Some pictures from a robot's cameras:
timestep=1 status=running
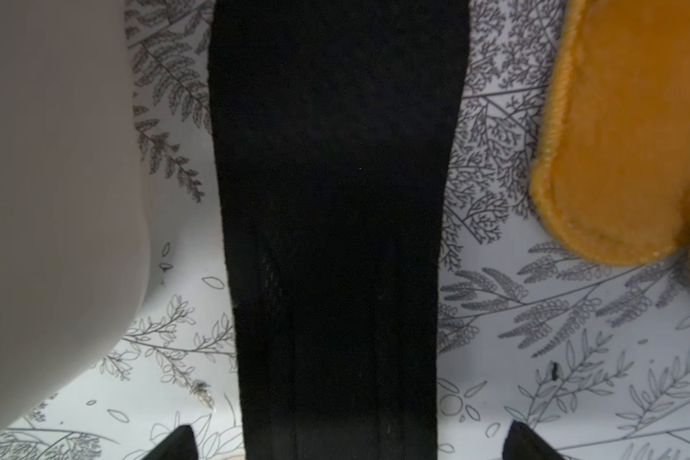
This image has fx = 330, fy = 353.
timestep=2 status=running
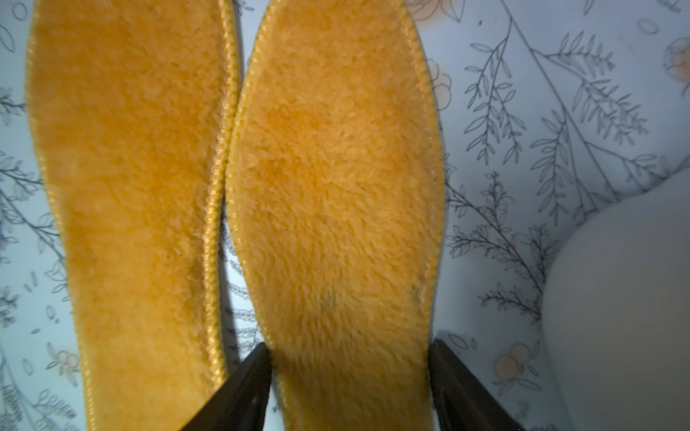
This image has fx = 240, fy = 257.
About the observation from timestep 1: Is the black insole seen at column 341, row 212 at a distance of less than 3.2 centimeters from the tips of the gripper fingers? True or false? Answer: False
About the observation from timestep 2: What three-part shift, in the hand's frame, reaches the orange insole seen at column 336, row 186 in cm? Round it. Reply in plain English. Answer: Measured from the fingertips in the gripper frame, the orange insole seen at column 336, row 186 lies 1 centimeter to the left, 6 centimeters up and 2 centimeters forward.
